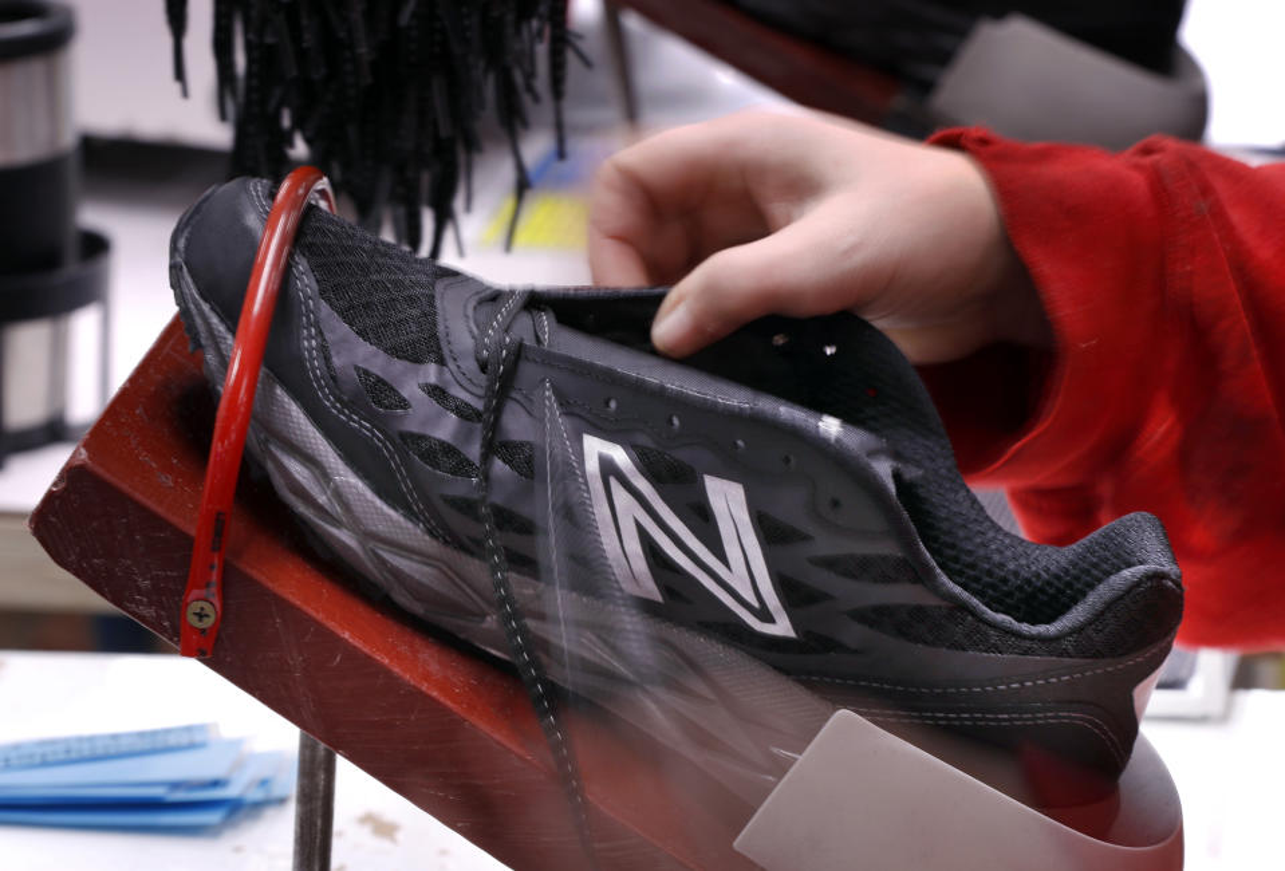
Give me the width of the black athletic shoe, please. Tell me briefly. I'd put it at 11.0cm.
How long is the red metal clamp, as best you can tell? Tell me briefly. My estimate is 13.1cm.
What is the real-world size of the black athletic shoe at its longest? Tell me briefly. Roughly 27.9cm at its longest.
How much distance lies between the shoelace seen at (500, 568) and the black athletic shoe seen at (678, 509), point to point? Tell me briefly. Looks like 5.2cm.
